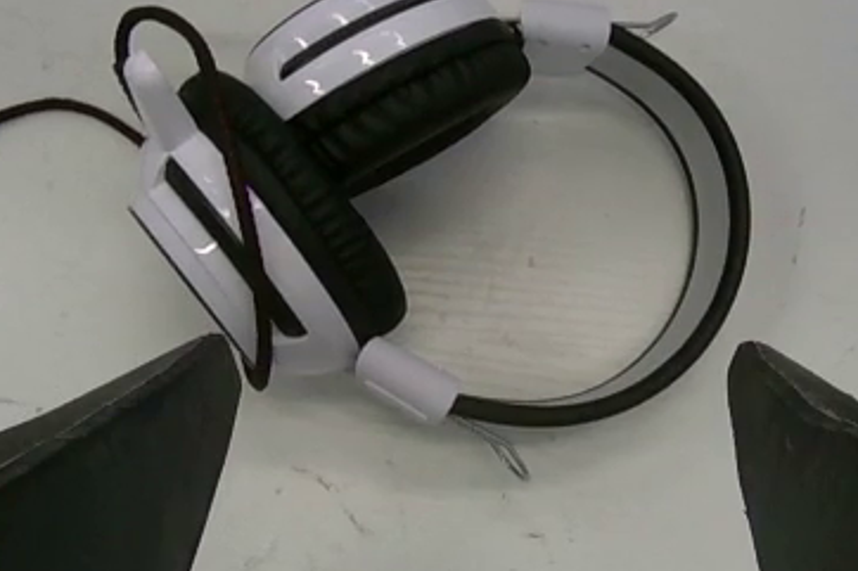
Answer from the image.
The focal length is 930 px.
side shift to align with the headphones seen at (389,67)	Left by 32 millimetres.
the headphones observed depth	269 millimetres.
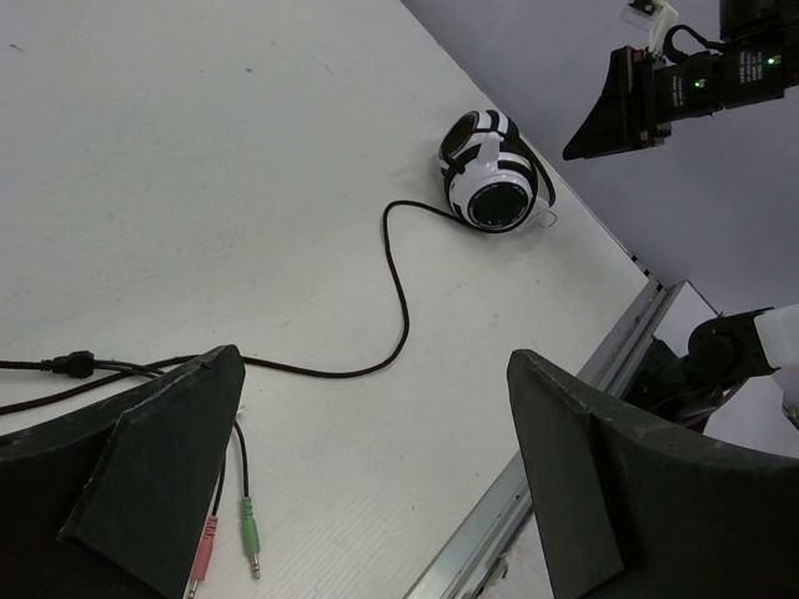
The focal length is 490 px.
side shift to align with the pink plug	Left by 103 millimetres.
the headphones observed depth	509 millimetres.
